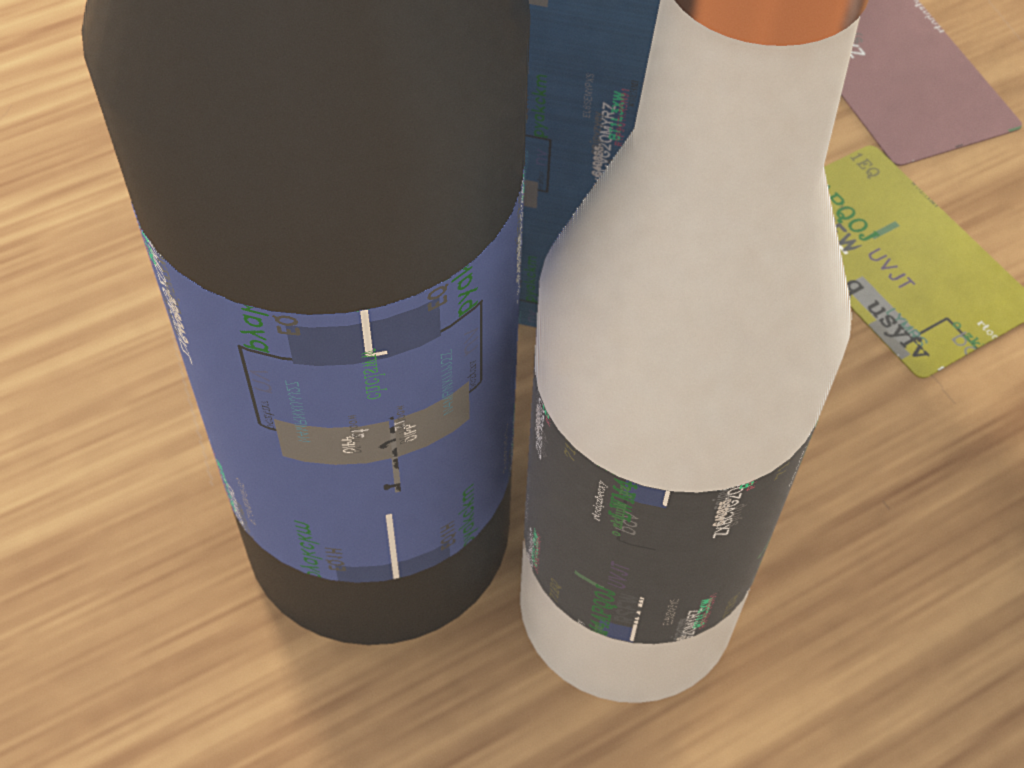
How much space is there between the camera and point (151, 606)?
0.363 meters

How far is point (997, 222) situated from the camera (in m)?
0.447

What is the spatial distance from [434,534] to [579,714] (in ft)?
0.236

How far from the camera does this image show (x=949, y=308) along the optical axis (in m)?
0.425

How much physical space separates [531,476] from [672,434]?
0.066 meters

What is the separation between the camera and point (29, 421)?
39.5 cm

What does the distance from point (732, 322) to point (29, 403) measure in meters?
0.256

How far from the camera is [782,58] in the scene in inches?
7.22

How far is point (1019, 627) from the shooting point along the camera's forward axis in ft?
1.196

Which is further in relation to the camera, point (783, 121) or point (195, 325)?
point (195, 325)

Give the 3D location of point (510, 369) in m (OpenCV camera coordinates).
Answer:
(0.000, -0.003, 0.295)

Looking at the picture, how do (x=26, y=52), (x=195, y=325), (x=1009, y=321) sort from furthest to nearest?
(x=26, y=52) > (x=1009, y=321) > (x=195, y=325)

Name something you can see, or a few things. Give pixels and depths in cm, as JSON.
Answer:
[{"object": "card", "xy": [915, 267], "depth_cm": 43.4}]

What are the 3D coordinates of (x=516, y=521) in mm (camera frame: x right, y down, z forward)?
(1, 40, 380)

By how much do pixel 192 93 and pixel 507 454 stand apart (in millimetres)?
149

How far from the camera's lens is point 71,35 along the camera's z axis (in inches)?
19.27

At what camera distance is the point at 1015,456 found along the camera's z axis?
0.395 m

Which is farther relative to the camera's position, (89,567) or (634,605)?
(89,567)
